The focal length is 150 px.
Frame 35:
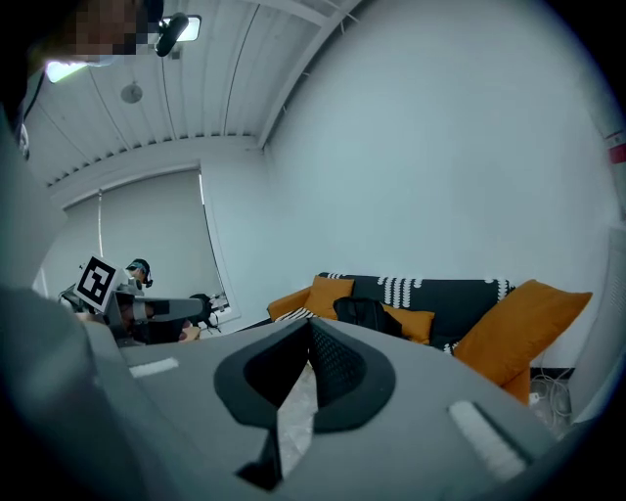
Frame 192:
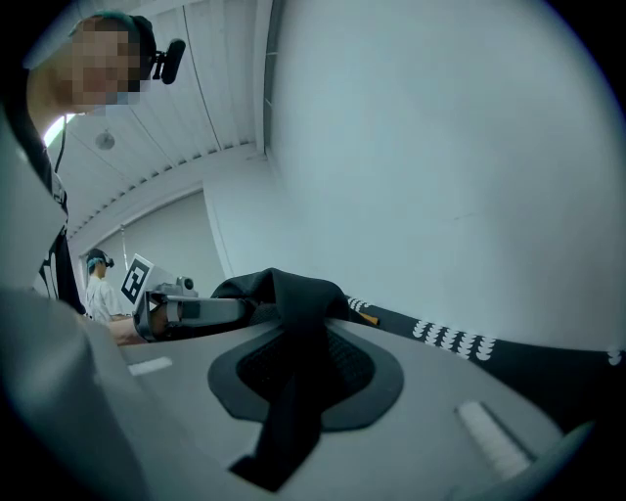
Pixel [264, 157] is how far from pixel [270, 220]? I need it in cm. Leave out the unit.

103

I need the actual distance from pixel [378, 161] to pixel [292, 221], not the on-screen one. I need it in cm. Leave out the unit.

134

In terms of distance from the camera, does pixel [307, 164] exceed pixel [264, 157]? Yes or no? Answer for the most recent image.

no

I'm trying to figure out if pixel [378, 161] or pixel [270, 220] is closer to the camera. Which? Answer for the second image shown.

pixel [378, 161]

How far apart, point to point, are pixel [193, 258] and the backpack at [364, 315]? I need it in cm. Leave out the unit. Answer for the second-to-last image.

219

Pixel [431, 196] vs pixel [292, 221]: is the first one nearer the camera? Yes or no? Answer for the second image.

yes

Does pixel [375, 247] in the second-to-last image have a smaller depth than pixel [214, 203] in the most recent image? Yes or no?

yes

